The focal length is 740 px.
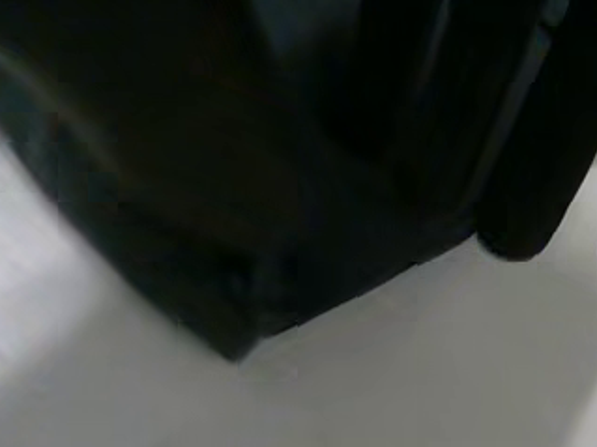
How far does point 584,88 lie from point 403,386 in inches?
2.44

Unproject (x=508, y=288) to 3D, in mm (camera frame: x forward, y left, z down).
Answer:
(157, -46, 14)

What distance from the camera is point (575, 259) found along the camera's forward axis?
17.2 centimetres

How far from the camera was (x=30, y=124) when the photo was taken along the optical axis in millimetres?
143

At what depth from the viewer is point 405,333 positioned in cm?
14.0

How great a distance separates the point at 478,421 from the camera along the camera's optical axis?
0.13m

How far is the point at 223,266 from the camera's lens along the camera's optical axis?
13.1 cm

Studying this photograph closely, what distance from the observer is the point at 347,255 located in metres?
0.14

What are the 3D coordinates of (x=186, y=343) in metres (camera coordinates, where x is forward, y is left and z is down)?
(0.126, 0.018, 0.020)

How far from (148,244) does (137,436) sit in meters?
0.04

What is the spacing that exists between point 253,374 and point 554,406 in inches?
2.34

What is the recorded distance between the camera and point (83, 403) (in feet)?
0.37

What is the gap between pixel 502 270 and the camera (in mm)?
161

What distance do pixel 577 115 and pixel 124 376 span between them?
88mm

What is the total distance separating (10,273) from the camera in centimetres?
12.7

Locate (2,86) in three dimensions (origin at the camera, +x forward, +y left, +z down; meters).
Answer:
(0.147, 0.053, -0.025)
